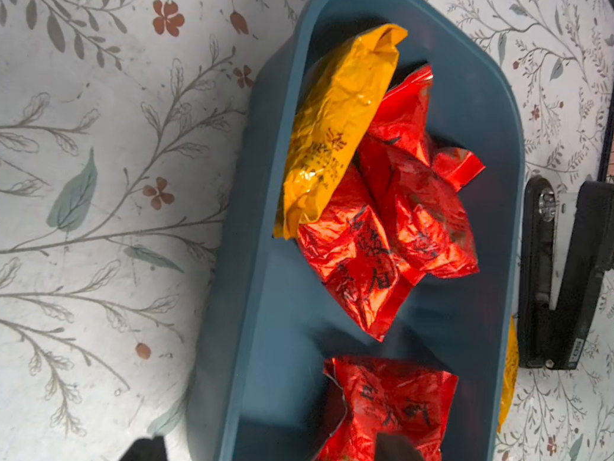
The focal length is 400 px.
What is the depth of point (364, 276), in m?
0.204
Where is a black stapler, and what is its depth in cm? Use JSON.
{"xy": [551, 328], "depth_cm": 33.2}
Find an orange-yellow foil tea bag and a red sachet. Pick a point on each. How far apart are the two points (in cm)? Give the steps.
Orange-yellow foil tea bag: pixel (357, 70), depth ≈ 17.2 cm
Red sachet: pixel (385, 395), depth ≈ 20.7 cm
Offset in the image plane ≈ 14.7 cm
Depth offset = 20.7 - 17.2 = 3.5 cm
Distance = sqrt(offset in the image plane^2 + depth offset^2) = sqrt(14.7^2 + 3.5^2) = 15.1 cm
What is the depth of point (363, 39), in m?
0.174
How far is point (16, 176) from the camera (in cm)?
16.0
